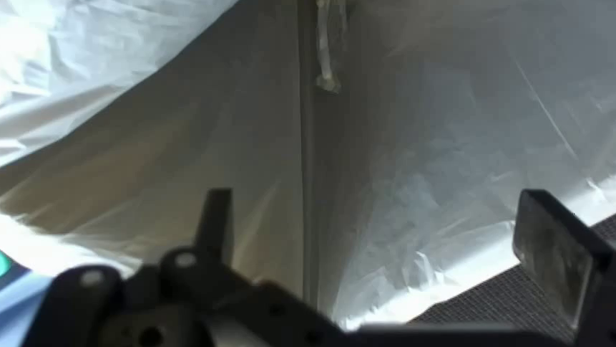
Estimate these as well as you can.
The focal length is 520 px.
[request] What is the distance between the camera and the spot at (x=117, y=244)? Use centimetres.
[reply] 29.0 centimeters
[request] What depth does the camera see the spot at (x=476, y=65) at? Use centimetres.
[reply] 35.2 centimeters
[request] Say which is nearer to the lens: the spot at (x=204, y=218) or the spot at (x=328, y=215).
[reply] the spot at (x=204, y=218)
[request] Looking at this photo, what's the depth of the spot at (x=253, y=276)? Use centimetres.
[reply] 34.5 centimeters
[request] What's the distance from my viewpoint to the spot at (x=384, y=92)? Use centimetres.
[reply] 39.4 centimeters
